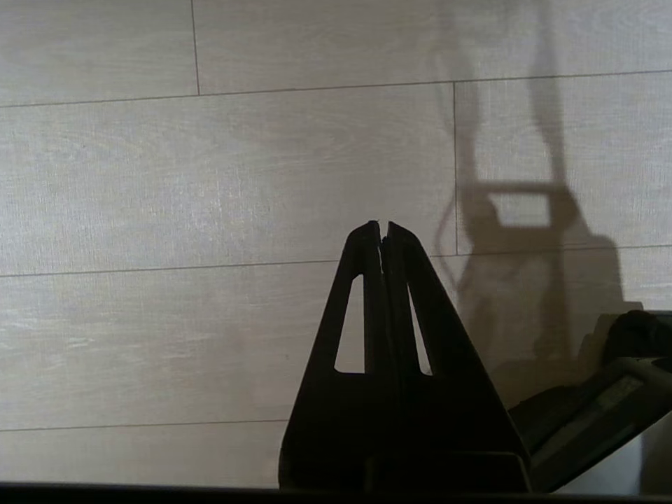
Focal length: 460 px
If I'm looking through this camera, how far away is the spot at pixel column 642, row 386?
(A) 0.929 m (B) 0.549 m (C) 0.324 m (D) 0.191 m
(C)
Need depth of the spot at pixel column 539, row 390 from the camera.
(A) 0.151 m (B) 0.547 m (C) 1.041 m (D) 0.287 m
(B)
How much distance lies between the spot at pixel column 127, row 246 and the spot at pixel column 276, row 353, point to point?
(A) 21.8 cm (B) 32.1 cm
(A)
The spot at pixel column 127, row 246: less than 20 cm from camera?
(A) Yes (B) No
(B)
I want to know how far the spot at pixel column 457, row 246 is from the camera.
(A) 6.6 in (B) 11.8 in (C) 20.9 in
(C)
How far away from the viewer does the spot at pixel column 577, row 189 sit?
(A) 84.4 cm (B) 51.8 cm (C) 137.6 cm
(B)
